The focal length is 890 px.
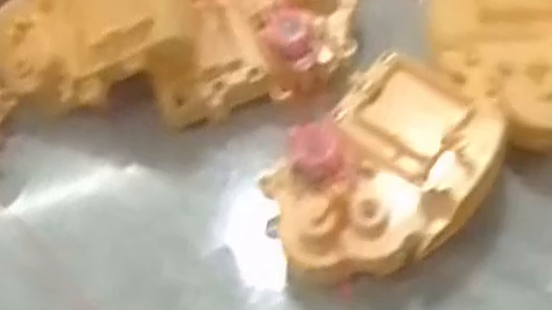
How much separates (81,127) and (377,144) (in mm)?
135

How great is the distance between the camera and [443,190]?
1.091 feet

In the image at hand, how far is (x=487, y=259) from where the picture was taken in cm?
36.3

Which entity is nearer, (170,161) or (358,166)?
(358,166)

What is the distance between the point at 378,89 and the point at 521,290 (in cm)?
10.1

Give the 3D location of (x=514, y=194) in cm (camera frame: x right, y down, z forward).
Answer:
(10.3, 1.7, 37.8)

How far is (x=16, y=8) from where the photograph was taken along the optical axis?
39.7 cm

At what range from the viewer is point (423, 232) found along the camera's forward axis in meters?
0.335

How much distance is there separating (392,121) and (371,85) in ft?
0.056

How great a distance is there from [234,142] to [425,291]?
10.6 cm

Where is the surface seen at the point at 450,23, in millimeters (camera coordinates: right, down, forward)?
(77, -58, 390)

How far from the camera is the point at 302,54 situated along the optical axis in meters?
0.385

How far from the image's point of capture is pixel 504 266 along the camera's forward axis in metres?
0.362

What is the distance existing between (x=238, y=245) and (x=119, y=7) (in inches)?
4.19

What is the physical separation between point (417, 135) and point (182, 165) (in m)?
0.102

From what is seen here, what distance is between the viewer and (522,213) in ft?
1.224

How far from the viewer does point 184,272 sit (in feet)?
1.198

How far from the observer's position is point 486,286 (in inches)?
14.04

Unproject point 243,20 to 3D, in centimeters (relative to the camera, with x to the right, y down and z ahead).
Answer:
(-1.3, -5.8, 39.1)
